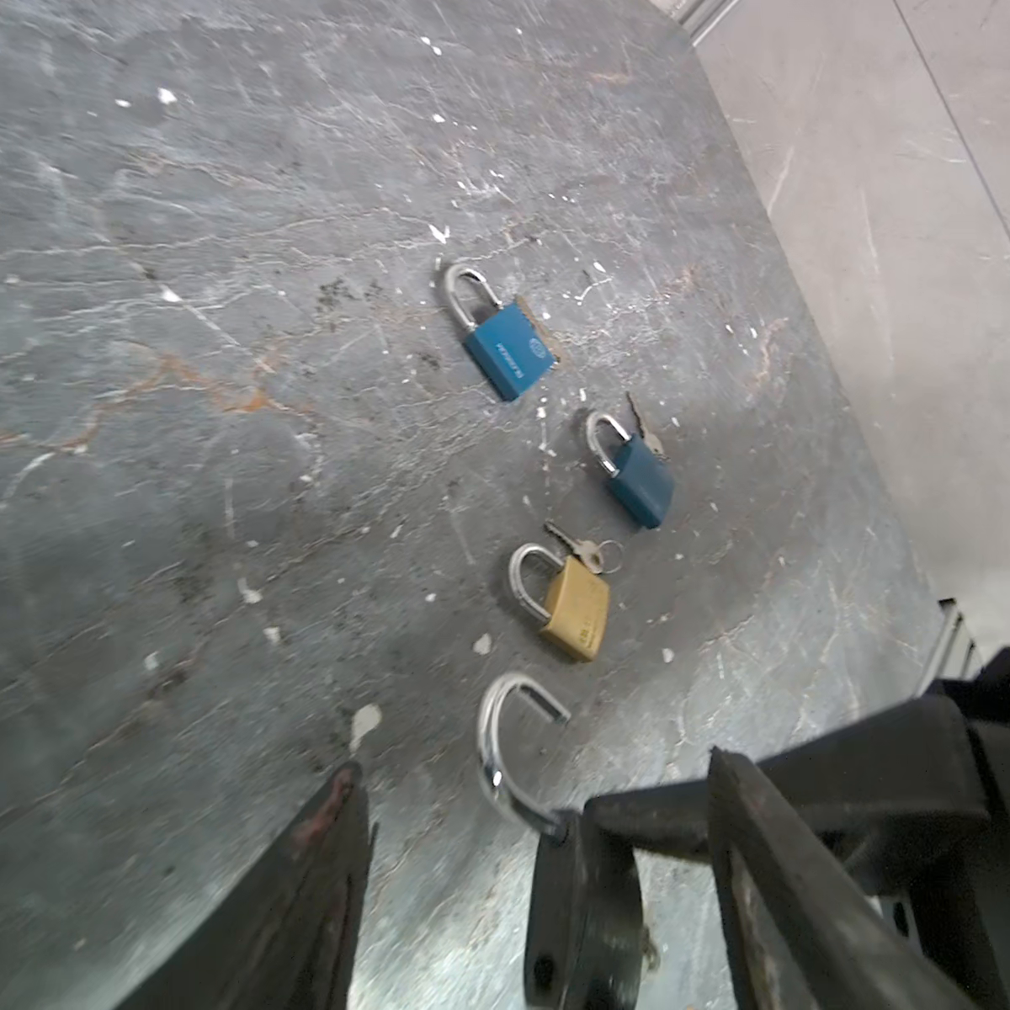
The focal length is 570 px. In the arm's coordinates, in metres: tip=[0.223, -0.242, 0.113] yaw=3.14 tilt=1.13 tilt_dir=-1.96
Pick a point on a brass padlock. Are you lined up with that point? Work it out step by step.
Brass padlock: at (576, 598)
Where the gripper would land if lowered vertically: (317, 818)
Gap right in the image ≈ 0.093 m
Gap up in the image ≈ 0.078 m
Image right, in the arm's axes = (cos(yaw), sin(yaw)) = (cos(3.14), sin(3.14)) = (-1.000, 0.002)
Image up, in the arm's axes = (-sin(yaw), cos(yaw)) = (-0.002, -1.000)
Move = gap right × image right + gap up × image up = 0.093 × (-1.000, 0.002) + 0.078 × (-0.002, -1.000) = (-0.093, -0.078) m
Target = tip + move = (0.223, -0.242) + (-0.093, -0.078) = (0.130, -0.320) m
Length of the move = √((-0.093)² + (-0.078)²) = 0.121 m
Lined up (within 0.02 m)? 0.121 ≥ 0.02, so no
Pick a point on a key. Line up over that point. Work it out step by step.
Key: at (587, 549)
Where the gripper would land if lowered vertically: (317, 818)
Gap right in the image ≈ 0.107 m
Gap up in the image ≈ 0.105 m
Image right, in the arm's axes = (cos(yaw), sin(yaw)) = (cos(3.14), sin(3.14)) = (-1.000, 0.002)
Image up, in the arm's axes = (-sin(yaw), cos(yaw)) = (-0.002, -1.000)
Move = gap right × image right + gap up × image up = 0.107 × (-1.000, 0.002) + 0.105 × (-0.002, -1.000) = (-0.107, -0.105) m
Target = tip + move = (0.223, -0.242) + (-0.107, -0.105) = (0.116, -0.347) m
Length of the move = √((-0.107)² + (-0.105)²) = 0.150 m
Already lined up (within 0.02 m)? 0.150 ≥ 0.02, so no
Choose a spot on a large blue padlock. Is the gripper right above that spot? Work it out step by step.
Large blue padlock: at (508, 348)
Where the gripper would land if lowered vertically: (317, 818)
Gap right in the image ≈ 0.047 m
Gap up in the image ≈ 0.176 m
Image right, in the arm's axes = (cos(yaw), sin(yaw)) = (cos(3.14), sin(3.14)) = (-1.000, 0.002)
Image up, in the arm's axes = (-sin(yaw), cos(yaw)) = (-0.002, -1.000)
Move = gap right × image right + gap up × image up = 0.047 × (-1.000, 0.002) + 0.176 × (-0.002, -1.000) = (-0.047, -0.176) m
Target = tip + move = (0.223, -0.242) + (-0.047, -0.176) = (0.176, -0.418) m
Length of the move = √((-0.047)² + (-0.176)²) = 0.182 m
Lined up (within 0.02 m)? 0.182 ≥ 0.02, so no
